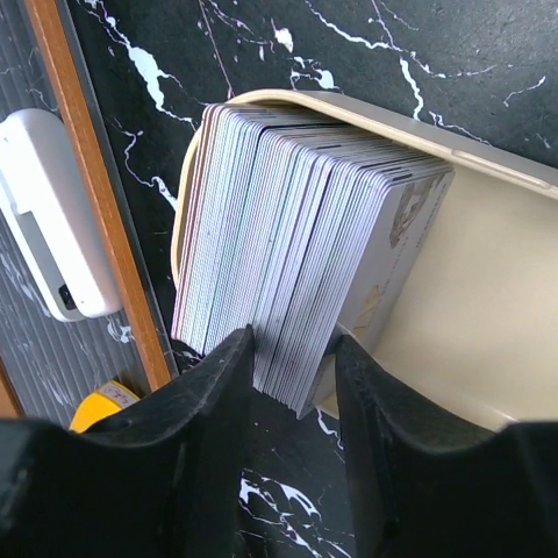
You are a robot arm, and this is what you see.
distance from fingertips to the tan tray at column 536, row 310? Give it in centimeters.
Approx. 8.7 cm.
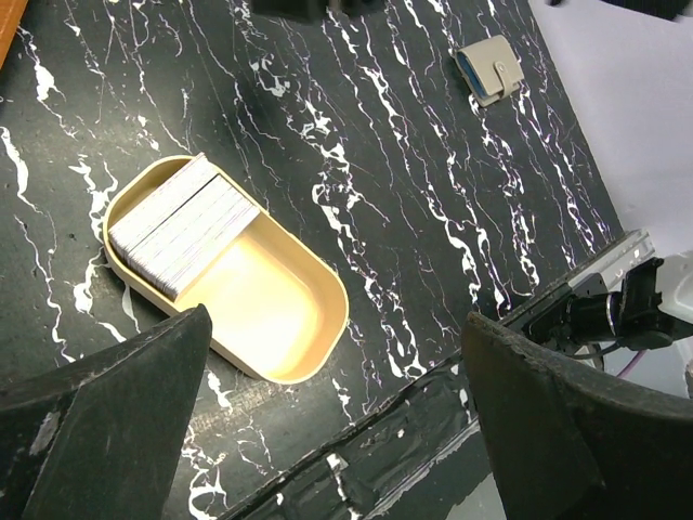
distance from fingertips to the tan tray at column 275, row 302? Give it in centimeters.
Approx. 21.6 cm.
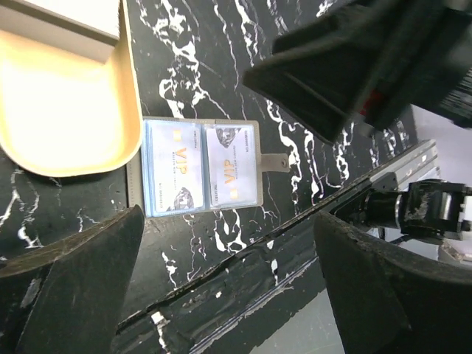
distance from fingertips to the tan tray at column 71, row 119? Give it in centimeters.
Approx. 18.4 cm.
